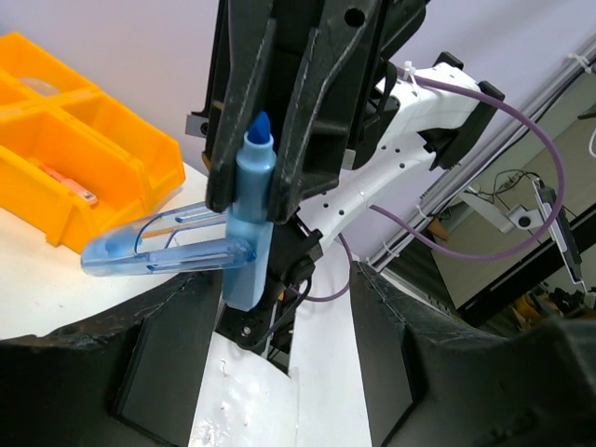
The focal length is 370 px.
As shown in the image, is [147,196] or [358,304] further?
[147,196]

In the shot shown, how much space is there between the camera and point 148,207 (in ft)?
1.66

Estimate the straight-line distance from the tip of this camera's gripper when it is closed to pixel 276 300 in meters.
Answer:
0.39

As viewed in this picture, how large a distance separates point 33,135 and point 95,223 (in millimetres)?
170

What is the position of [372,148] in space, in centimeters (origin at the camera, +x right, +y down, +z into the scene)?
(6.2, -6.5, 30.2)

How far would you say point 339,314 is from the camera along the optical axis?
0.66 meters

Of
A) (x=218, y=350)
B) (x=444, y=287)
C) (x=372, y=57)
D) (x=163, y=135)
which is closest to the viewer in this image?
(x=372, y=57)

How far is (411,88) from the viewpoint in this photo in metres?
0.34

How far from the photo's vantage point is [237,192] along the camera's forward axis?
9.6cm

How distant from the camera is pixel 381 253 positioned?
2.643 ft

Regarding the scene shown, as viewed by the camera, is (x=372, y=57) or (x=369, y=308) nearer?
(x=369, y=308)

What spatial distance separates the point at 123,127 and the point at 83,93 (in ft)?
0.23

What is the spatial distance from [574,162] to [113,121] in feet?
11.47

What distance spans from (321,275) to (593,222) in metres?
2.92

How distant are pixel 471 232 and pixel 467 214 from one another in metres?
0.28

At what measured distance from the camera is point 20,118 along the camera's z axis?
1.374 feet

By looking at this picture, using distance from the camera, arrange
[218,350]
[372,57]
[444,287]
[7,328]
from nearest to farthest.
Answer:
[372,57], [7,328], [218,350], [444,287]

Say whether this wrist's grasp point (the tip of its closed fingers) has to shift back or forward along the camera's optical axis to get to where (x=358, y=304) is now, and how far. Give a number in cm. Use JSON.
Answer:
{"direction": "back", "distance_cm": 2.6}

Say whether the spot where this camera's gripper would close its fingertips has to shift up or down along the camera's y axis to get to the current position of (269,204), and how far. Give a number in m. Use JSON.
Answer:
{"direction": "up", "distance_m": 0.022}

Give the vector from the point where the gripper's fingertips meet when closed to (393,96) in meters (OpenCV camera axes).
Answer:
(0.089, -0.131, 0.169)

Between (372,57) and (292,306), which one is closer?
(372,57)

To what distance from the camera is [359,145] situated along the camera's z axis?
0.943ft

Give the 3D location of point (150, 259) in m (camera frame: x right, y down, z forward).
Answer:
(-0.046, 0.010, 0.113)

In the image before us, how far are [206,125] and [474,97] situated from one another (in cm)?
34.3

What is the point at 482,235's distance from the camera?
11.659 ft

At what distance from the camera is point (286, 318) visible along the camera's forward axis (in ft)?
1.86

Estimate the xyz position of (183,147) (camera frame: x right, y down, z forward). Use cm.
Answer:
(-23.1, -16.0, 73.8)
